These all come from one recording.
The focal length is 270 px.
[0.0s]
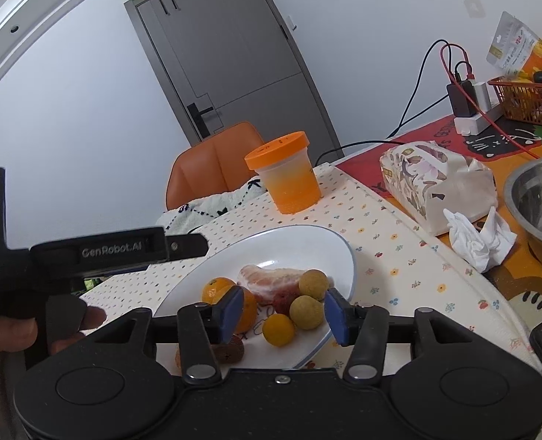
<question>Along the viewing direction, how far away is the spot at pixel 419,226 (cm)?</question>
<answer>It's about 24.8 cm away.</answer>
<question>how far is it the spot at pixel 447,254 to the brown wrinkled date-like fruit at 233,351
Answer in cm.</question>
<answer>Roughly 19.1 cm.</answer>
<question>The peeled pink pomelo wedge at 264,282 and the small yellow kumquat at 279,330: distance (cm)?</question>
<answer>roughly 6.3 cm</answer>
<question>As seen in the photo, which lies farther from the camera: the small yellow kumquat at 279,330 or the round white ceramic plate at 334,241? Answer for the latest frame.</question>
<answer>I'd go with the round white ceramic plate.</answer>
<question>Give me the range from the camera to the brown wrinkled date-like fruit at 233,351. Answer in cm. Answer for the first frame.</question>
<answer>It's roughly 19.5 cm from the lens.</answer>
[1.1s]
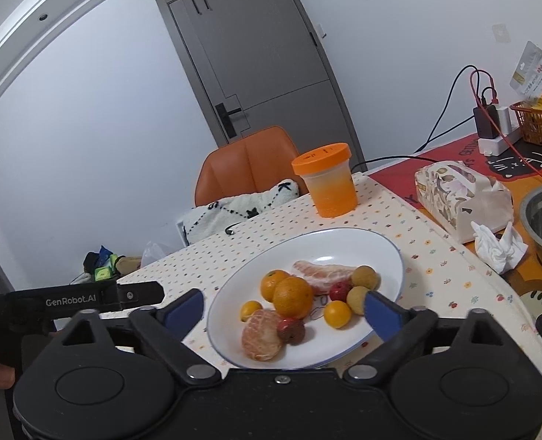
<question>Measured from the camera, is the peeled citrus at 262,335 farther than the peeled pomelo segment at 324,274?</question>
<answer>No.</answer>
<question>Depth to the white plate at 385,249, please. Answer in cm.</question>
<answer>That's 26.2 cm.</answer>
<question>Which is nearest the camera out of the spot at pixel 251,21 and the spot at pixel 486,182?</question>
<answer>It's the spot at pixel 486,182.</answer>
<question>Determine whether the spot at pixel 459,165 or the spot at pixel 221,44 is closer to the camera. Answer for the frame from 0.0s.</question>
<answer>Looks like the spot at pixel 459,165.</answer>
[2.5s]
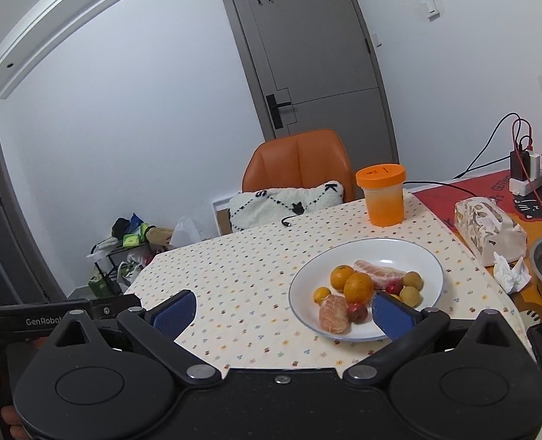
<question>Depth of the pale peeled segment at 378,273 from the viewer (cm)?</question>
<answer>That's 35.5 cm.</answer>
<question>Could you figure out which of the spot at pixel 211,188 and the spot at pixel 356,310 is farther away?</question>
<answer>The spot at pixel 211,188 sits farther back.</answer>
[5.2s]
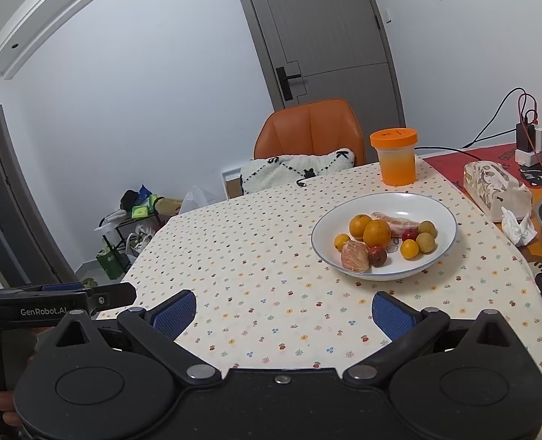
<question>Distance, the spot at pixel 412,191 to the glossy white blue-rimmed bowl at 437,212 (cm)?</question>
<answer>I'd say 14.8 cm.</answer>
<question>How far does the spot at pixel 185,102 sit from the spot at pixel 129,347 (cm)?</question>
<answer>Roughly 197.4 cm in a straight line.</answer>
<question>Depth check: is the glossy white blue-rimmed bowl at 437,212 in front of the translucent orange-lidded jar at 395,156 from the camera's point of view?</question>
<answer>Yes.</answer>
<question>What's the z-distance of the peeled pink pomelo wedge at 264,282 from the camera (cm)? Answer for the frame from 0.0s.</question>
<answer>About 24.9 cm.</answer>
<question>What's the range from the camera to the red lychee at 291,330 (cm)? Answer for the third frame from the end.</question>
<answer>23.3 cm or so.</answer>
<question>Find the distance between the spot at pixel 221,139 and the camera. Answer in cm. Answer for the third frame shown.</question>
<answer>About 181.5 cm.</answer>
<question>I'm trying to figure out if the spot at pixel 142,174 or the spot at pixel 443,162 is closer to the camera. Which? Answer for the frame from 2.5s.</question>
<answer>The spot at pixel 443,162, by the look of it.</answer>
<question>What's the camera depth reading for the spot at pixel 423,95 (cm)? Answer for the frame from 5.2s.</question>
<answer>About 131.3 cm.</answer>
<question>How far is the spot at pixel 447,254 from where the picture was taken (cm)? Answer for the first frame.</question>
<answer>Depth: 19.4 cm.</answer>
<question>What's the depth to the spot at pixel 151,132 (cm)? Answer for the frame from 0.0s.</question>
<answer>The camera is 159.5 cm from the spot at pixel 151,132.</answer>
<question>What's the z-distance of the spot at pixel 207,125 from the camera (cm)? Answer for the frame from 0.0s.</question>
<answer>163.5 cm.</answer>
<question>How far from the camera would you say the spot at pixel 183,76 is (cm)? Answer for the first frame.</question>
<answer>Estimated at 150.1 cm.</answer>
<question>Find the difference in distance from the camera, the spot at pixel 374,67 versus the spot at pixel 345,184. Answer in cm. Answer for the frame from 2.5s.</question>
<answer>61.6 cm.</answer>
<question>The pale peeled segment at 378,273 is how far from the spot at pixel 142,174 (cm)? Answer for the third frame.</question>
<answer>approx 195.9 cm</answer>
